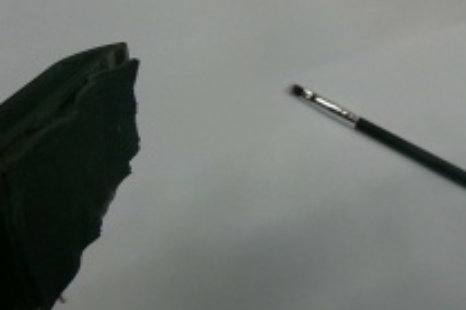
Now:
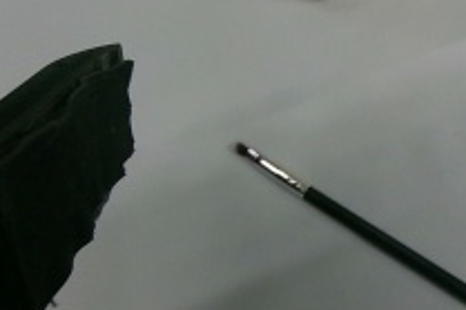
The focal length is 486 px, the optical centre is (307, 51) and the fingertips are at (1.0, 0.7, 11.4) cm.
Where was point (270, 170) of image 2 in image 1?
[324, 105]
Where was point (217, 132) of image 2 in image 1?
[271, 80]
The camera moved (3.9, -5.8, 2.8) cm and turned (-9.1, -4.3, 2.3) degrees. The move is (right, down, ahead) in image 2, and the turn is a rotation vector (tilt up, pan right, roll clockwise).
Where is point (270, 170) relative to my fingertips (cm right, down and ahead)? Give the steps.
Match in image 1: (324, 105)
Lens distortion: small
Corrected for the turn = (324, 105) rotated by (9.1, 4.3, -2.3) degrees = (361, 26)
Disparity in y = 26 - 170 = -144 px
Pixels from centre = 26 - 51 = -25 px
Depth = (focal length * move down - pixels from centre * move ahead) / disparity = (486 * (-5.8) - (-25) * 2.8) / (-144) = (-2818.8 - (-70)) / (-144) = -2748.8 / (-144) = 19.1 cm
Right of the camera = (x - centre x) * depth / focal length = (270 - 307) * 19.1 / 486 = -1.5 cm
Down from the camera = (y - centre y) * depth / focal length = (170 - 51) * 19.1 / 486 = 4.7 cm
Offset = (right, down, depth) - fingertips = (-1.5, 4.7, 19.1) - (1.0, 0.7, 11.4) = (-2.5, 4.0, 7.7) cm
Between the fingers? no
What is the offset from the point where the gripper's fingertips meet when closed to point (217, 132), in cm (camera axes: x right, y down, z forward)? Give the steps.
Match in image 1: (271, 80)
Lens distortion: small
Corrected for the turn = (271, 80) rotated by (9.1, 4.3, -2.3) degrees = (307, 3)
Disparity in y = 3 - 132 = -129 px
Pixels from centre = 3 - 51 = -48 px
Depth = (focal length * move down - pixels from centre * move ahead) / disparity = (486 * (-5.8) - (-48) * 2.8) / (-129) = (-2818.8 - (-134.4)) / (-129) = -2684.4 / (-129) = 20.8 cm
Right of the camera = (x - centre x) * depth / focal length = (217 - 307) * 20.8 / 486 = -3.9 cm
Down from the camera = (y - centre y) * depth / focal length = (132 - 51) * 20.8 / 486 = 3.5 cm
Offset = (right, down, depth) - fingertips = (-3.9, 3.5, 20.8) - (1.0, 0.7, 11.4) = (-4.9, 2.8, 9.4) cm
Between the fingers? no
